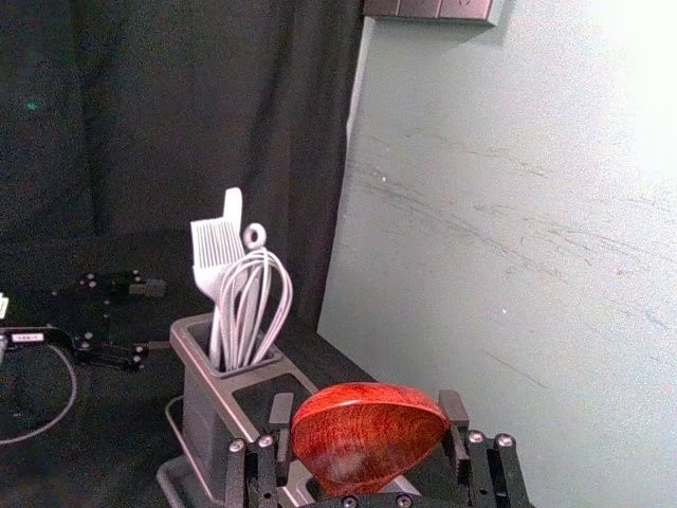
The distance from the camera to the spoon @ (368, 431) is 14.1 cm.
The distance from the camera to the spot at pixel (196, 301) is 64.7 cm.
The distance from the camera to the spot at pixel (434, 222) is 79.5 cm.
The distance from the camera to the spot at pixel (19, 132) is 62.1 cm.
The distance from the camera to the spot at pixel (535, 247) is 66.6 cm.
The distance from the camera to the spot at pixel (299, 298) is 101.8 cm.
